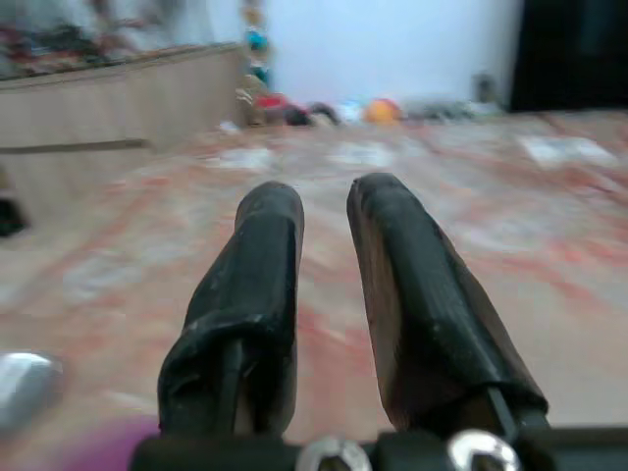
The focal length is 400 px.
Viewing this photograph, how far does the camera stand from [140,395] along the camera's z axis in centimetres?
27.4

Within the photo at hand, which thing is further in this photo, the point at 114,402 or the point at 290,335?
the point at 114,402

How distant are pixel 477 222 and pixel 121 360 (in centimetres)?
36.2

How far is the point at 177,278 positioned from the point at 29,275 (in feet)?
0.681

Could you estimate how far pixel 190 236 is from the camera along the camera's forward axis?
19.57 inches

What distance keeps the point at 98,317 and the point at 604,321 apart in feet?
1.351

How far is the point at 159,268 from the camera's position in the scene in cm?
43.6

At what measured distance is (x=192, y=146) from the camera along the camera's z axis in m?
1.037

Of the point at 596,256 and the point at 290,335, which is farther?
the point at 596,256

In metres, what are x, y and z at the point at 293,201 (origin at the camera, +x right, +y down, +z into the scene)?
(-0.004, -0.006, 0.088)

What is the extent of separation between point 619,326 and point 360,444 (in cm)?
28.9

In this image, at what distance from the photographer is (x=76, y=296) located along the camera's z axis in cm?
41.2

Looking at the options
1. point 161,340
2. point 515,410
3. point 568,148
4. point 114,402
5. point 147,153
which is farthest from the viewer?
point 147,153

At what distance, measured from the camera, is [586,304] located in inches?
11.29

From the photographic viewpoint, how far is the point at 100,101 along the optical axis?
947mm

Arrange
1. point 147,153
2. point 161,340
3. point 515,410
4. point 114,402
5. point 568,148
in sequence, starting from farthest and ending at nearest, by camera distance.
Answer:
point 147,153 > point 568,148 > point 161,340 > point 114,402 > point 515,410

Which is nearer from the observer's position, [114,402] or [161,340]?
[114,402]

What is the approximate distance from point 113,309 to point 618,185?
1.848ft

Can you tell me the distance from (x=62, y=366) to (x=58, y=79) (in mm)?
896

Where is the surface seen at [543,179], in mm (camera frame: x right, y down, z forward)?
(296, -65, 506)

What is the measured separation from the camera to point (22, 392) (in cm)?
28.8

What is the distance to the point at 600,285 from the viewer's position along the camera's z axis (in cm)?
30.5

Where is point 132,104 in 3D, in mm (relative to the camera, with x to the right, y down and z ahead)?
(-432, -302, 958)
